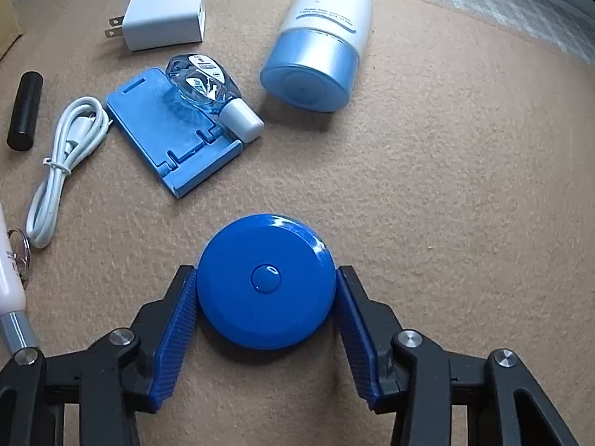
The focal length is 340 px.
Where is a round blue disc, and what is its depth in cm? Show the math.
Pixel: (264, 274)
Endpoints: (196, 279), (335, 284)
Size in the image = √((335 - 196)² + (284 - 279)²) = 139 px
Physical size ≈ 4.8 cm
Distance = focal length × physical size / size in the image = 340 × 4.8 / 139 = 11.7 cm
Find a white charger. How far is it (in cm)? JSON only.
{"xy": [168, 17], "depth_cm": 16.8}
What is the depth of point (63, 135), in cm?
13.6
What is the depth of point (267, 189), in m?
0.14
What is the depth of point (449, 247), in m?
0.13
